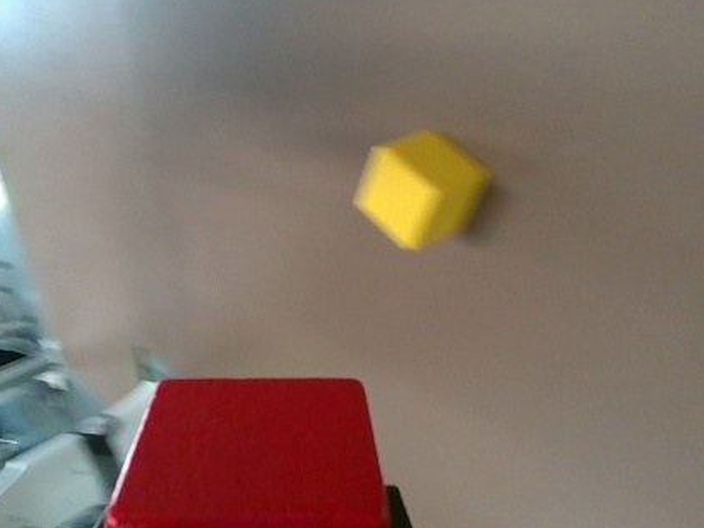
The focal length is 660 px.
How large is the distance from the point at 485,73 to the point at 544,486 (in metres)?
0.273

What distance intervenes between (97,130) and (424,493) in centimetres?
59.5

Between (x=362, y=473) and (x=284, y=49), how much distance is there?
428 mm

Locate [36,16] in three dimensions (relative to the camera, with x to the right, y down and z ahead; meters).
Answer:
(-0.419, -0.330, 0.845)

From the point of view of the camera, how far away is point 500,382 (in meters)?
0.445

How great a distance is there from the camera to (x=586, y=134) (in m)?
0.345

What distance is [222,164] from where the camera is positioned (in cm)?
62.0

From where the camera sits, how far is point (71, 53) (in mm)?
802

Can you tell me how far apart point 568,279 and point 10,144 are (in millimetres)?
1072

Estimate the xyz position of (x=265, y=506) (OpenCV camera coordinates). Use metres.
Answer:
(-0.015, 0.044, 0.115)

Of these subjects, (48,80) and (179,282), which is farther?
(48,80)

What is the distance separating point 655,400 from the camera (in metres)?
0.364

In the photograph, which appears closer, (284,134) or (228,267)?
(284,134)

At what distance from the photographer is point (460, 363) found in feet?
1.537

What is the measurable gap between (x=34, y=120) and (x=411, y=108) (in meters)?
0.788

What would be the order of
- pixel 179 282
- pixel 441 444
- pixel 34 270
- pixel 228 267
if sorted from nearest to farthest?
1. pixel 441 444
2. pixel 228 267
3. pixel 179 282
4. pixel 34 270

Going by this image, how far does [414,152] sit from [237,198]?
266 millimetres

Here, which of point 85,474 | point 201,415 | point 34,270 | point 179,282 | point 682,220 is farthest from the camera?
point 34,270

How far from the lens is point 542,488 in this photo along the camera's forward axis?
0.447 m

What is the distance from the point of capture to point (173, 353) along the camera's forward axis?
0.873 meters

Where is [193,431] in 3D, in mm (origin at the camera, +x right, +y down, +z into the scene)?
(-33, 35, 135)

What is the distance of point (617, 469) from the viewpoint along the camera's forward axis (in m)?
0.398
